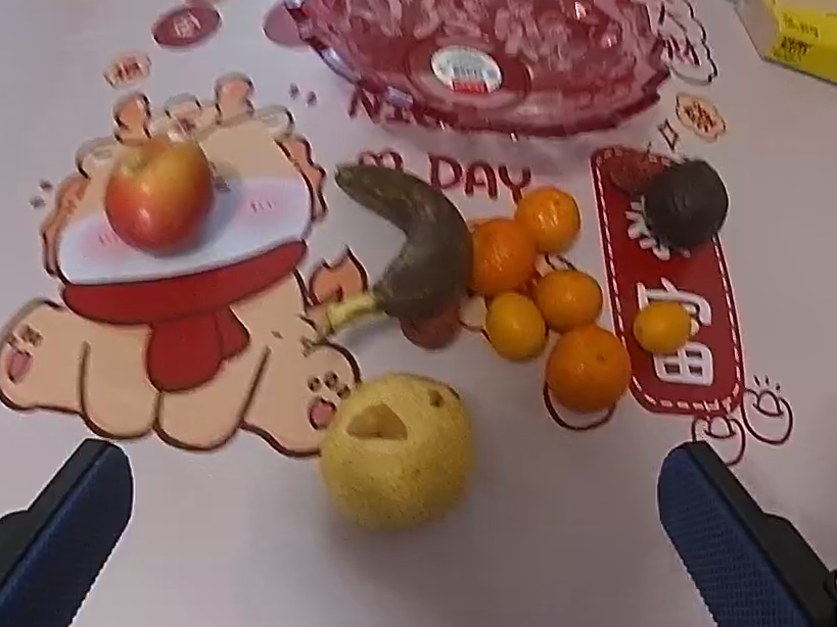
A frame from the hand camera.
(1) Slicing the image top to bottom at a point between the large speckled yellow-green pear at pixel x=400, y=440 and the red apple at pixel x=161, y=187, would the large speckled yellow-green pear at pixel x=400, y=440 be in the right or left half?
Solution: right
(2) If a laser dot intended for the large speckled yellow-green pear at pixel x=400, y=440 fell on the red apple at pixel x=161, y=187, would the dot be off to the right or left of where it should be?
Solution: left
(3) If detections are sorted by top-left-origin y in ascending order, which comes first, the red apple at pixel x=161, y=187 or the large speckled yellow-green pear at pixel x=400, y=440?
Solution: the red apple
